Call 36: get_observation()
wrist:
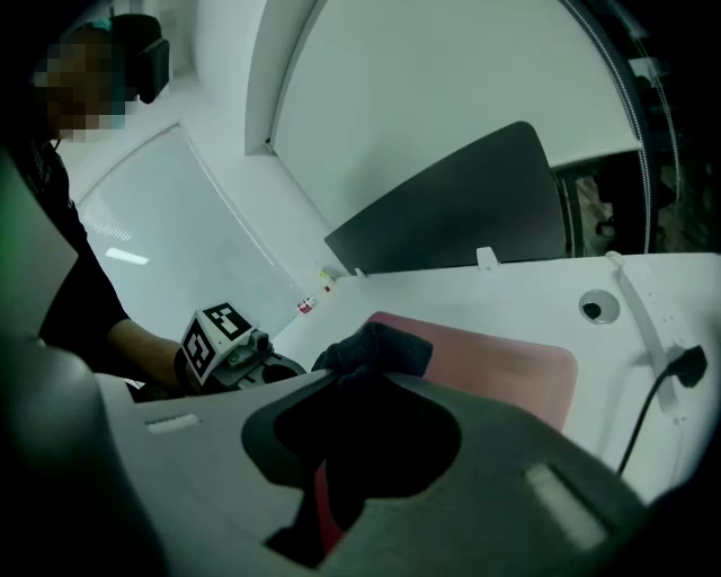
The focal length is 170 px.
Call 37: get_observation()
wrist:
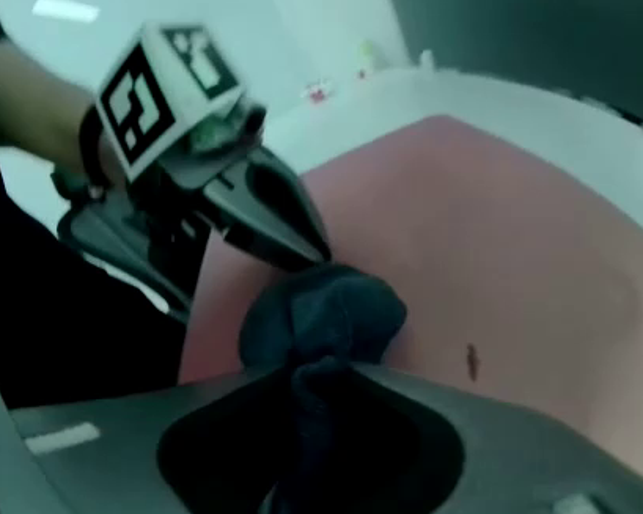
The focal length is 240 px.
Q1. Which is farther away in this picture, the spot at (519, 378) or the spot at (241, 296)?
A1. the spot at (241, 296)

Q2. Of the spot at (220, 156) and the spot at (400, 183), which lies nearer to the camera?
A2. the spot at (220, 156)

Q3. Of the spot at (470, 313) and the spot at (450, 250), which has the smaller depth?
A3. the spot at (470, 313)

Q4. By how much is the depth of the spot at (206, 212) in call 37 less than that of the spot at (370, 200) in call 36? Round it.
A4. 18 inches

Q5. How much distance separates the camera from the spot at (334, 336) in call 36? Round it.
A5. about 20 inches

